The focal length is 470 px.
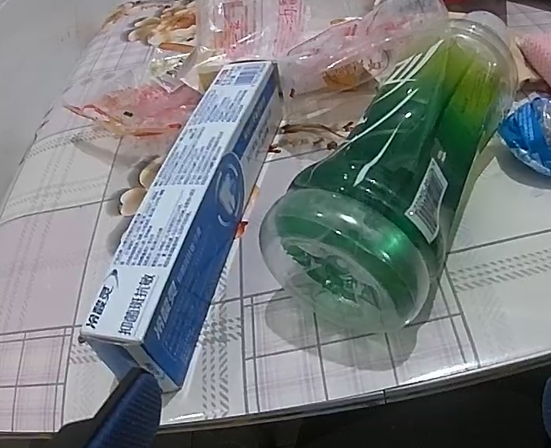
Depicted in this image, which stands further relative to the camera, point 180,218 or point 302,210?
point 180,218

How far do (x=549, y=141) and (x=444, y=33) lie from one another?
79 millimetres

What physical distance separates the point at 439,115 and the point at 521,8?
284 millimetres

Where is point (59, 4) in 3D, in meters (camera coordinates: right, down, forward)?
(-0.270, -0.265, 0.491)

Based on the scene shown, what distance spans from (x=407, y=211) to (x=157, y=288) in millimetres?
100

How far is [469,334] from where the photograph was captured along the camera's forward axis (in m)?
0.183

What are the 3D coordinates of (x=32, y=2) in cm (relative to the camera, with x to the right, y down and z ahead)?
(-27.6, -24.2, 43.4)

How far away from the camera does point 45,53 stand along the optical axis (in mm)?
457

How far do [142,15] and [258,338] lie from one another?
471mm

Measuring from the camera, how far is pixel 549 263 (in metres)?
0.194

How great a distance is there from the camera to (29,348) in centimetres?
23.4

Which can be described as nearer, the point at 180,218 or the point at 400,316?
the point at 400,316

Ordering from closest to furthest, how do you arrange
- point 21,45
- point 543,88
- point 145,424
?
point 145,424, point 543,88, point 21,45

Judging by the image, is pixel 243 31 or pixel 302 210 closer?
pixel 302 210

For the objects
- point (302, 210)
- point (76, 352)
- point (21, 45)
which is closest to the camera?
point (302, 210)

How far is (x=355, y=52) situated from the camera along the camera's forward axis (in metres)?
0.258

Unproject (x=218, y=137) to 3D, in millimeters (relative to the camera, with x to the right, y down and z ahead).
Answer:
(-30, -44, 240)

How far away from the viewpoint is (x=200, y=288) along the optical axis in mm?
217

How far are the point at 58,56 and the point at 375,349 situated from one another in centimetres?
48.0

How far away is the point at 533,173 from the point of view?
0.762 feet

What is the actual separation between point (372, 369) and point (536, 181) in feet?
0.455

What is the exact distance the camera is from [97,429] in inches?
3.21

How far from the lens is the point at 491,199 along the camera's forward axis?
0.228 meters
